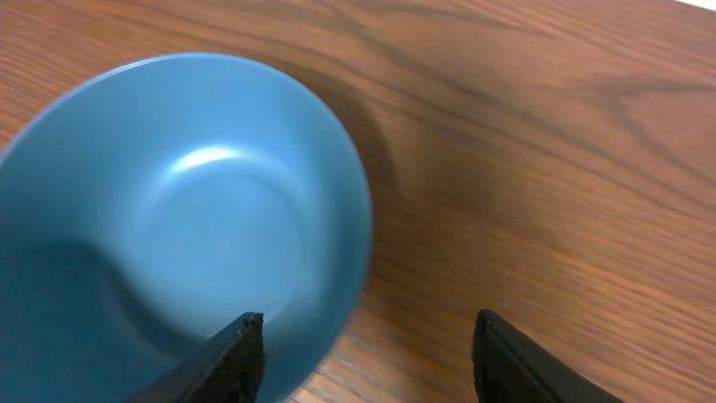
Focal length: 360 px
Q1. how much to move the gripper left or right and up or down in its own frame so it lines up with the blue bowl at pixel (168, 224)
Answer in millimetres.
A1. 115 to the left, 35 down

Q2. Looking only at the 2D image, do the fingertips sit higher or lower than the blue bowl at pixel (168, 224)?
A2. lower

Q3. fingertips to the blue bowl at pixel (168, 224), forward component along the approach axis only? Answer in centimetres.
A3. 11.7

